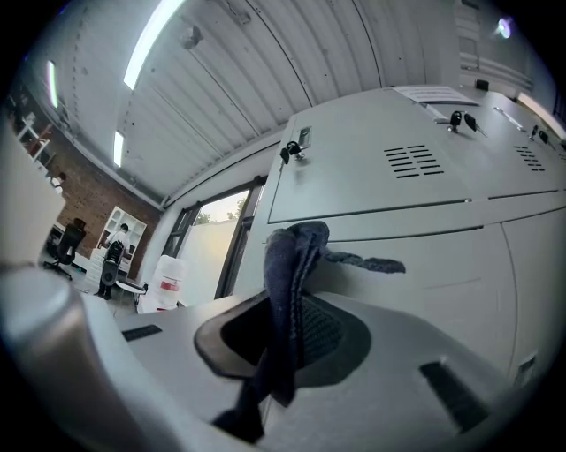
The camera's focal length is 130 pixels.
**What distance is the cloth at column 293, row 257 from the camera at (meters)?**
0.097

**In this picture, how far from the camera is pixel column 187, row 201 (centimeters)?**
272.1

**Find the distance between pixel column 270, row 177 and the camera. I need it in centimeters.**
25.4

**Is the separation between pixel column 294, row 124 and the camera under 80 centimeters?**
yes

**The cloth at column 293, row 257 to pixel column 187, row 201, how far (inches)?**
138.4

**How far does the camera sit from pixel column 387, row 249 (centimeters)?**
10.3

